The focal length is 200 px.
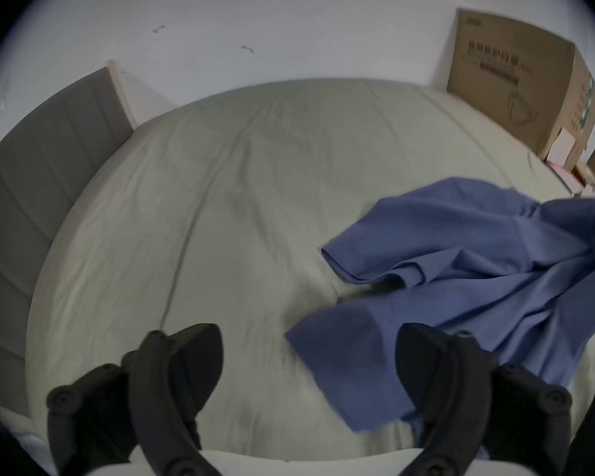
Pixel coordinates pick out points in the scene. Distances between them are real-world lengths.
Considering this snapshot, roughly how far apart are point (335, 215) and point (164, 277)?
21.2 centimetres

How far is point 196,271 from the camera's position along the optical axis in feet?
0.65

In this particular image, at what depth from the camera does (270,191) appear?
0.27 meters

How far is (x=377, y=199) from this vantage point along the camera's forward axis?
0.868 ft

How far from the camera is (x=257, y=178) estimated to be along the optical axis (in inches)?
11.33

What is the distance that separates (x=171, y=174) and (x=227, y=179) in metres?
0.12

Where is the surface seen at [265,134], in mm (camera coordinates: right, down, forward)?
(-69, -215, 383)

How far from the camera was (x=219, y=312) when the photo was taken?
0.565 feet

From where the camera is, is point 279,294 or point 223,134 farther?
point 223,134

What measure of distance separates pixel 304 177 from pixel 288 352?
23.1 centimetres

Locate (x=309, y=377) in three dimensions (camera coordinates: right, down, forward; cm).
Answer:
(0.8, 11.3, 14.0)

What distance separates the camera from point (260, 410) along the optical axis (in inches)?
4.81

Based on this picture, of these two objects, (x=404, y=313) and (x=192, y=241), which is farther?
(x=192, y=241)

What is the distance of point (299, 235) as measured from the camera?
0.23 meters

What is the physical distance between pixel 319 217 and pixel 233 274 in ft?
0.39

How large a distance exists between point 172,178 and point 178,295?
21.9cm

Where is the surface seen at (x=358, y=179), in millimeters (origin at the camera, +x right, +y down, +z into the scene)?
(92, -90, 292)

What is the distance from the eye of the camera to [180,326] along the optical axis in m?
0.16

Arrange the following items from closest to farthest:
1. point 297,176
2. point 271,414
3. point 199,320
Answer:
point 271,414 → point 199,320 → point 297,176

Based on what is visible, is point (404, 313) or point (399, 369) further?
point (404, 313)

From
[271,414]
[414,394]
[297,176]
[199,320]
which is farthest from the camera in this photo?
[297,176]

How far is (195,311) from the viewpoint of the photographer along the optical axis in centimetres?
17.1

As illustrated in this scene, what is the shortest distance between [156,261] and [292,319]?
0.17 metres
